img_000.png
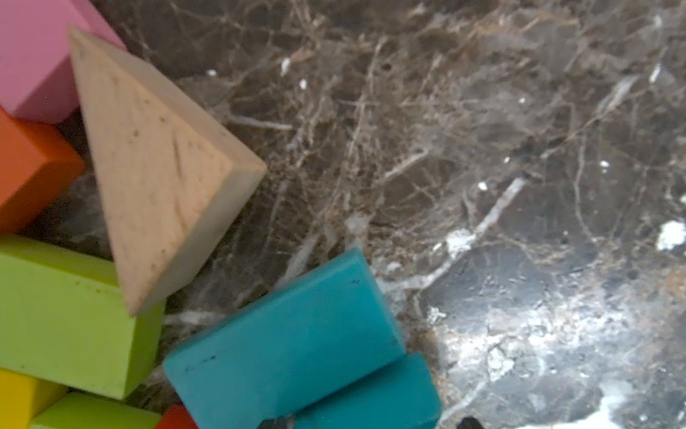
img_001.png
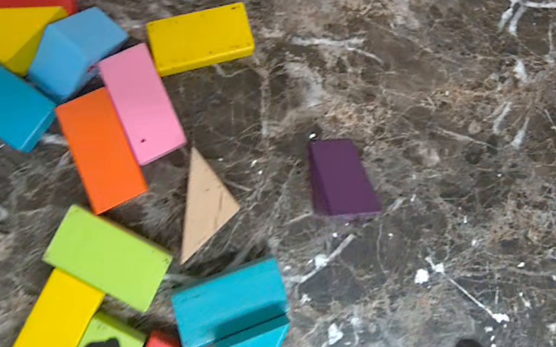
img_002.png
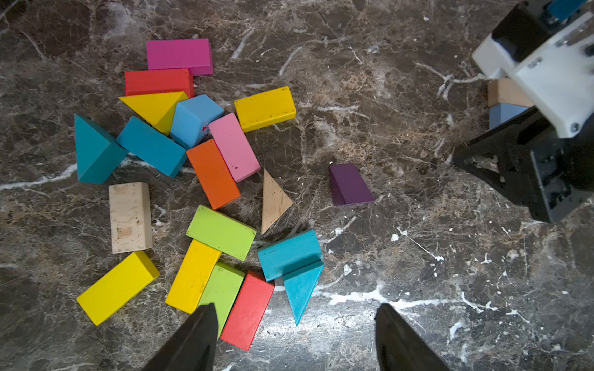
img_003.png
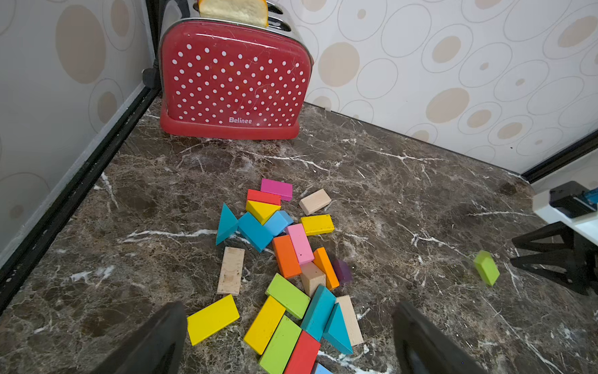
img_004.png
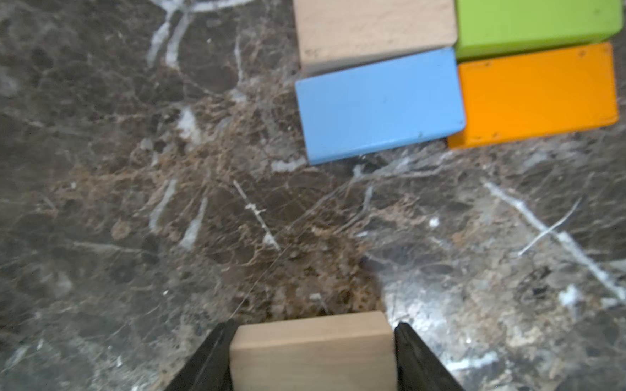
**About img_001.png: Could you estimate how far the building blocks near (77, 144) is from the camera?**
26.2cm

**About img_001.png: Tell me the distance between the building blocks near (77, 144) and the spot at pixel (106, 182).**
2.5cm

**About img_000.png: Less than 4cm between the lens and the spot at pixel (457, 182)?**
no

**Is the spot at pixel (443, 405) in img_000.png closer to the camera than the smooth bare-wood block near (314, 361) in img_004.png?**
no

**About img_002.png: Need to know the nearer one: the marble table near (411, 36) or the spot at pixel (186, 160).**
the spot at pixel (186, 160)

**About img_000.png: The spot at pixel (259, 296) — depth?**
10.9cm

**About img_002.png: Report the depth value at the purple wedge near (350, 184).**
22.9cm

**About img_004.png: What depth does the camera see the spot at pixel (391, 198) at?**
10.6cm

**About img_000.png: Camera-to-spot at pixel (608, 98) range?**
9.7cm

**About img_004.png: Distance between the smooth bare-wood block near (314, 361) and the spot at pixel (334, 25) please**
11.4cm

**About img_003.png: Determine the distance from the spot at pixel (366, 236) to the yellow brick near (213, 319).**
29.7cm

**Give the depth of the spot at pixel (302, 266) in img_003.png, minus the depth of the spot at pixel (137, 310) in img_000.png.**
28.2cm

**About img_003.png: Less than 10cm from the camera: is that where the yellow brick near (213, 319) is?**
no

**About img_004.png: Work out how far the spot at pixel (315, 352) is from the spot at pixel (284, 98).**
9.5cm

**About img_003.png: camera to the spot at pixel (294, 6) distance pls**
50.1cm

